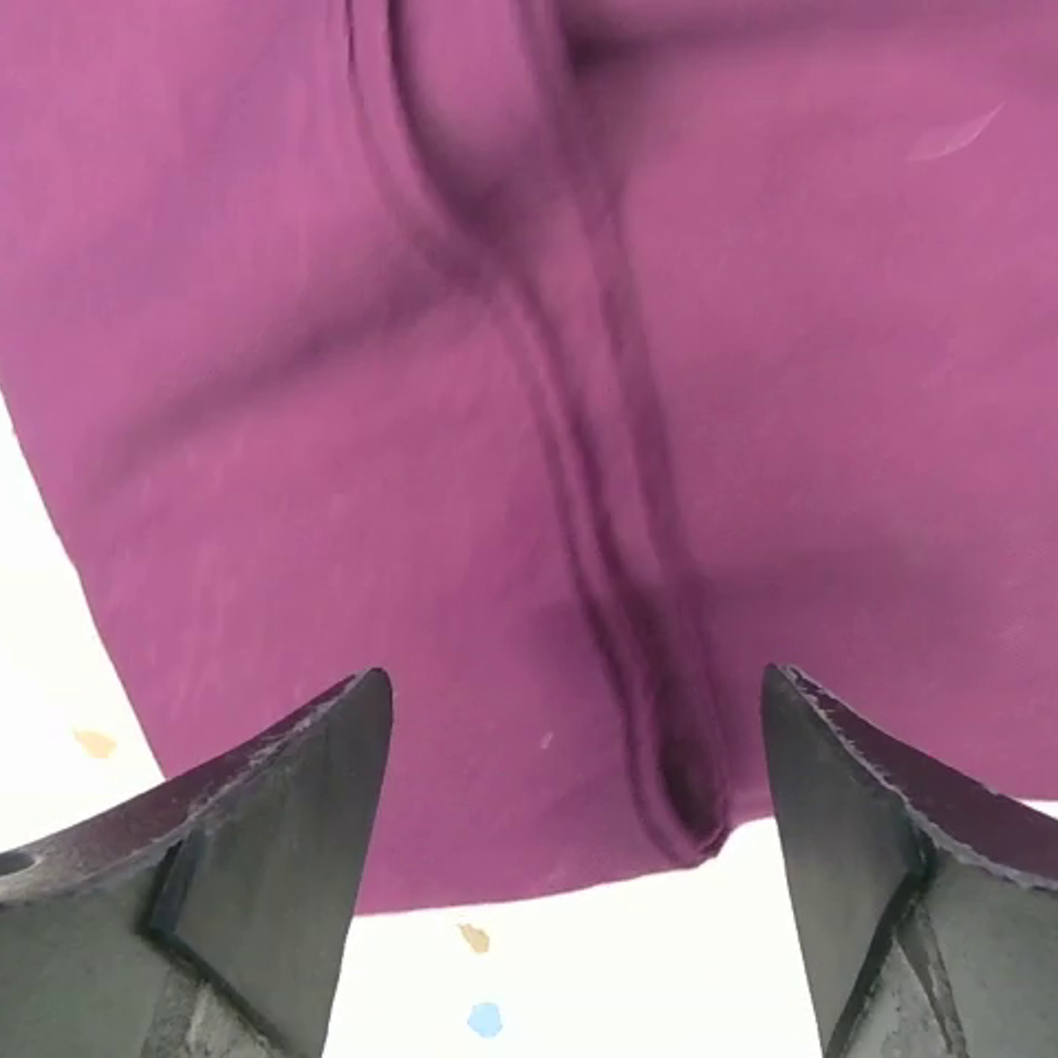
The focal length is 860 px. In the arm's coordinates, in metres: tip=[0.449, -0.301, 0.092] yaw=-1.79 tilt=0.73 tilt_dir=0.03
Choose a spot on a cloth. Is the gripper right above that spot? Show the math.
Cloth: pixel (574, 362)
Spot straight below the gripper: (625, 623)
Gap right in the picture: about -0.012 m
Gap up in the picture: about 0.057 m
Picture right, in the arm's axes = (cos(yaw), sin(yaw)) = (cos(-1.79), sin(-1.79)) = (-0.217, -0.976)
Picture up, in the arm's axes = (-sin(yaw), cos(yaw)) = (0.976, -0.217)
Move = gap right * picture right + gap up * picture up = -0.012 * (-0.217, -0.976) + 0.057 * (0.976, -0.217) = (0.058, -0.001) m
Goal = tip + move = (0.449, -0.301) + (0.058, -0.001) = (0.507, -0.302) m
Length of the move = sqrt(0.058^2 + (-0.001)^2) = 0.058 m
Lined up (within 0.02 m)? 0.058 >= 0.02, so no
